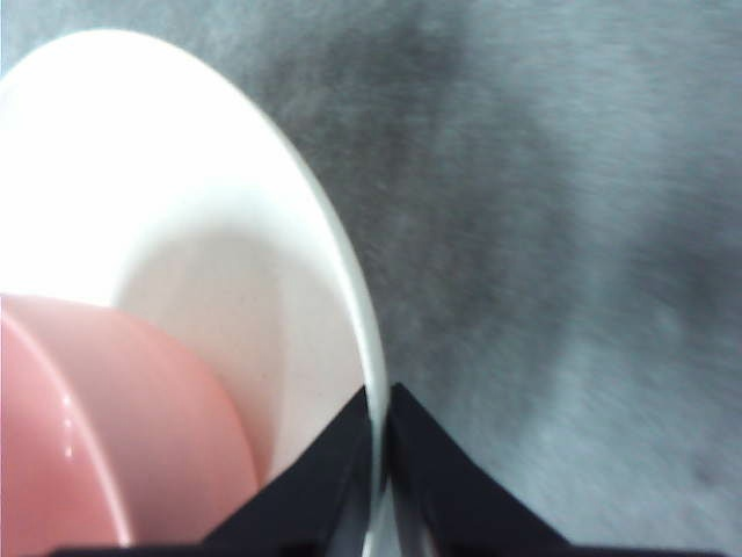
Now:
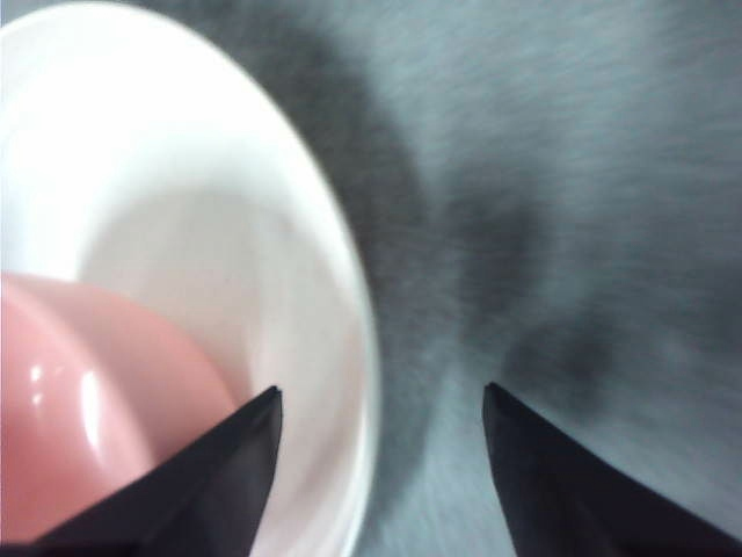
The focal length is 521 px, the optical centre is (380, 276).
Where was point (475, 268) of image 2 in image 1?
[516, 261]
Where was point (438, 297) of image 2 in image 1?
[487, 284]
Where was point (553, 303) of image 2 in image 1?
[576, 286]
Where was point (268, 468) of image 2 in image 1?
on the gripper
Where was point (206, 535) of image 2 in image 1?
on the gripper
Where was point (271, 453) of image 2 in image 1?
on the gripper
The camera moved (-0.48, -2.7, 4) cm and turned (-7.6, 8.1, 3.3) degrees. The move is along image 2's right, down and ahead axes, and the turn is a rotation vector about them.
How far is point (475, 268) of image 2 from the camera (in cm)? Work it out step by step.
Same point in image 1: (516, 261)
Lens distortion: small
With the camera's turn undone = (516, 261) rotated by (7.6, -8.1, -3.3) degrees = (438, 187)
Parallax in y = 187 - 268 = -81 px
Pixels from centre = 187 - 276 = -89 px
Depth = (focal length · move down - pixels from centre · move ahead) / parallax = (521 · (-2.7) - (-89) · 4) / (-81) = (-1406.7 - (-356)) / (-81) = -1050.7 / (-81) = 13.0 cm
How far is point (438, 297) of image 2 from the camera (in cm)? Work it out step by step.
Same point in image 1: (487, 284)
Lens distortion: small
With the camera's turn undone = (487, 284) rotated by (7.6, -8.1, -3.3) degrees = (411, 211)
Parallax in y = 211 - 297 = -86 px
Pixels from centre = 211 - 276 = -65 px
Depth = (focal length · move down - pixels from centre · move ahead) / parallax = (521 · (-2.7) - (-65) · 4) / (-86) = (-1406.7 - (-260)) / (-86) = -1146.7 / (-86) = 13.3 cm
